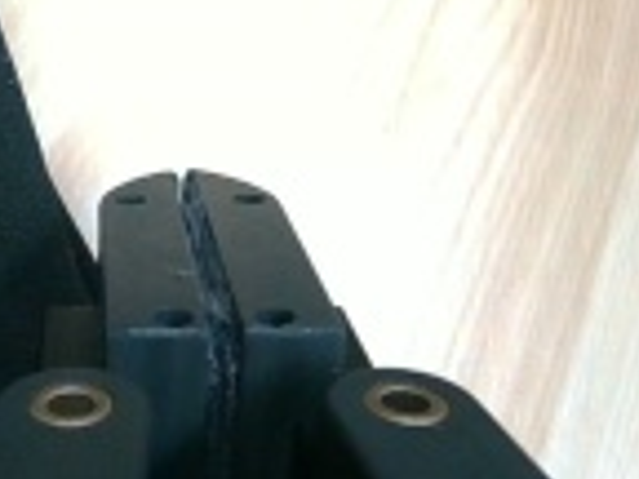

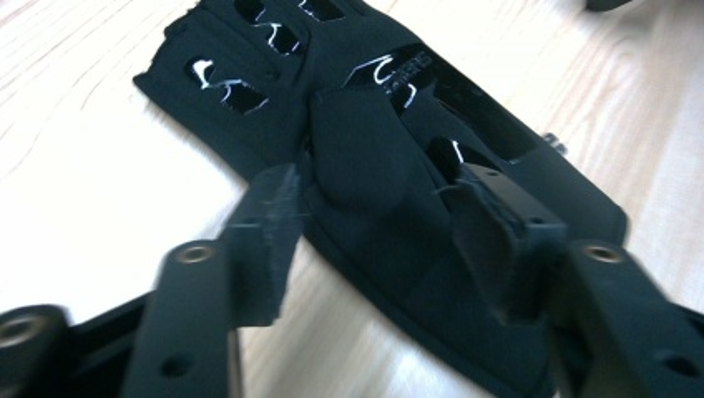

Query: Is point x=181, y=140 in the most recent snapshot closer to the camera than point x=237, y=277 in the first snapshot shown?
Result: no
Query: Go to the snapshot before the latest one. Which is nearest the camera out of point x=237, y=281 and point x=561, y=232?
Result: point x=237, y=281
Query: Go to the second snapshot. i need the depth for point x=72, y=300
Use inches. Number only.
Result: 4.3
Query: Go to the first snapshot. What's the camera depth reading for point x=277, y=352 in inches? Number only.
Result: 3.3
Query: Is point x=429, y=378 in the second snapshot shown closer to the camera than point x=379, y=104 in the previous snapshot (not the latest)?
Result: yes
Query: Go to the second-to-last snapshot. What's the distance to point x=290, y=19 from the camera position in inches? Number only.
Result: 5.6
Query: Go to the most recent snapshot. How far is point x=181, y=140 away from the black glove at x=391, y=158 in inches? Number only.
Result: 3.0
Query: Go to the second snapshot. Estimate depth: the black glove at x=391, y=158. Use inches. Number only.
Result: 5.1
